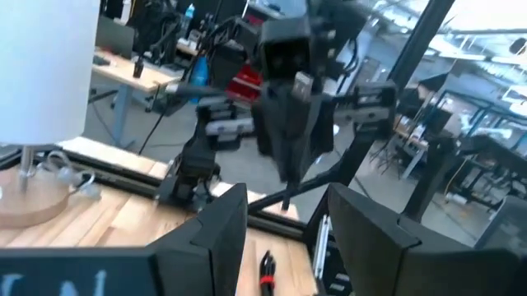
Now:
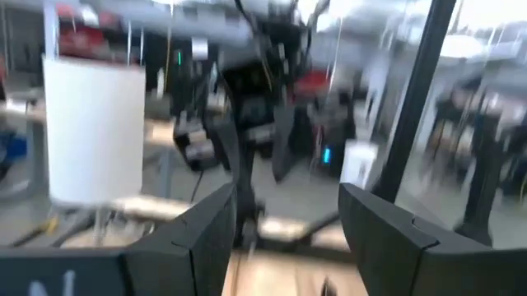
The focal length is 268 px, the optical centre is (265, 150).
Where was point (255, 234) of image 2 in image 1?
[206, 195]
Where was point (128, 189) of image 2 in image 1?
[69, 132]
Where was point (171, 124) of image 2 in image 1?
[132, 63]
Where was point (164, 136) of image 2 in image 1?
[123, 75]
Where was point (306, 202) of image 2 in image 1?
[262, 167]
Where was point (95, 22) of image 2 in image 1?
out of view
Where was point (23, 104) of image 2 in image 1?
out of view
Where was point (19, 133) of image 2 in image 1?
out of view
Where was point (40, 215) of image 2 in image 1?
out of view
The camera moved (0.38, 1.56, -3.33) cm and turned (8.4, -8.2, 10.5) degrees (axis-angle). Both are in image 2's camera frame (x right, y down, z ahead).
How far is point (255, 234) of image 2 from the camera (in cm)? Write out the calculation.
Same point in image 1: (206, 195)
Lens distortion: small
With the camera's turn undone = (206, 195) rotated by (-8.4, 8.2, -10.5) degrees = (257, 242)
Disparity in y = 242 - 234 = 8 px, too small to triangulate
Depth ~ 71.6 cm
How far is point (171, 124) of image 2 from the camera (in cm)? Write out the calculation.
Same point in image 1: (132, 63)
Lens distortion: small
With the camera's turn undone = (132, 63) rotated by (-8.4, 8.2, -10.5) degrees = (171, 128)
Disparity in y = 128 - 124 = 4 px, too small to triangulate
Depth ~ 225.8 cm
